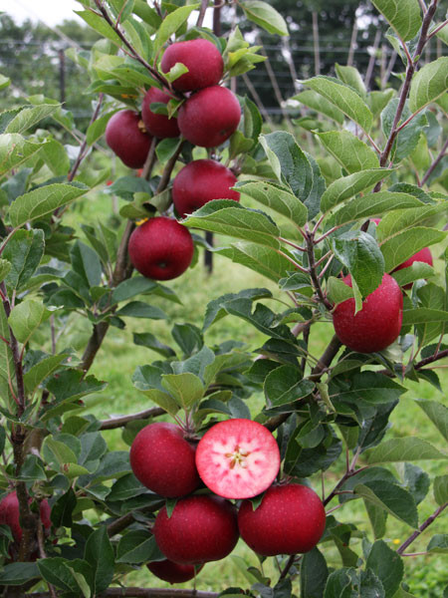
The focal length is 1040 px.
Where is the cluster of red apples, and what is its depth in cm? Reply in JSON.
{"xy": [193, 126], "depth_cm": 106.8}
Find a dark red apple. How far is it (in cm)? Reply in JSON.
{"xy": [283, 520], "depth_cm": 90.4}
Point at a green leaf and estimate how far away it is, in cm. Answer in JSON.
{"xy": [235, 222], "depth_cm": 80.8}
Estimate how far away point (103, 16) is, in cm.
105.5
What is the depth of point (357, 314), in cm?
83.9
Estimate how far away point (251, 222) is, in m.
0.810
